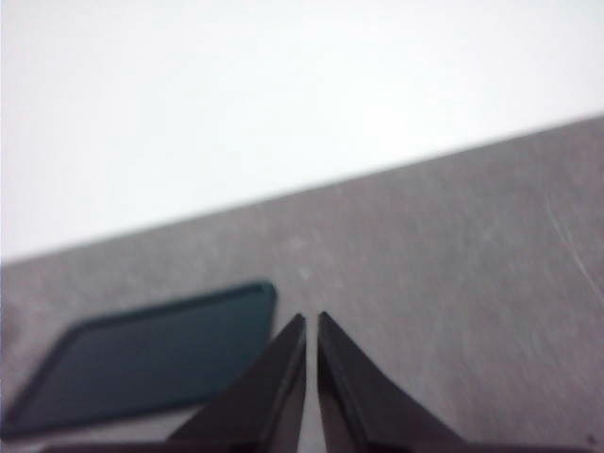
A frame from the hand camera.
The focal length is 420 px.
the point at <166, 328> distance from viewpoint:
47.7 cm
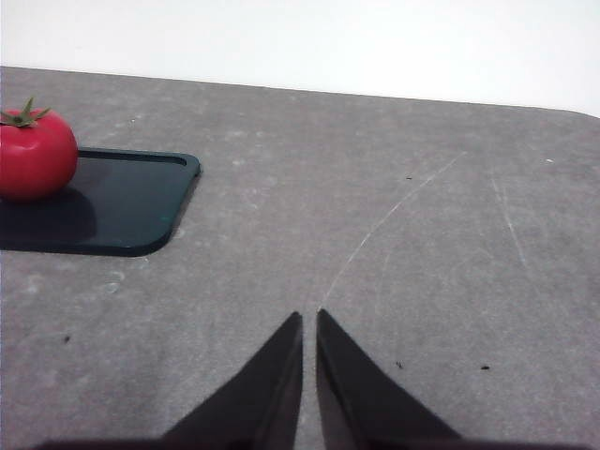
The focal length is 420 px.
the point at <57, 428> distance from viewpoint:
20.5 cm
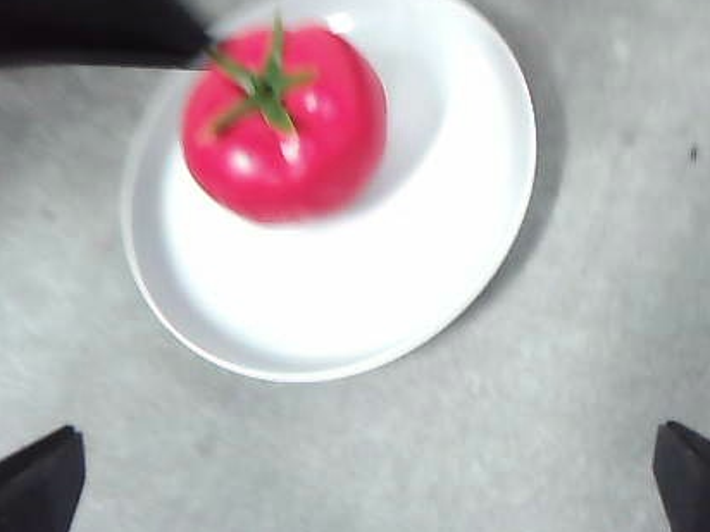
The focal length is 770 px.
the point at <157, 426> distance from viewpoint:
33.8 cm
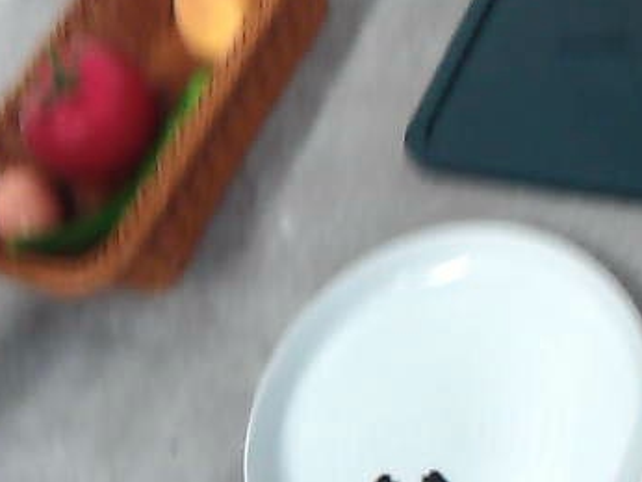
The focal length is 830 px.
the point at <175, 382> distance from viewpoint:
45.7 cm
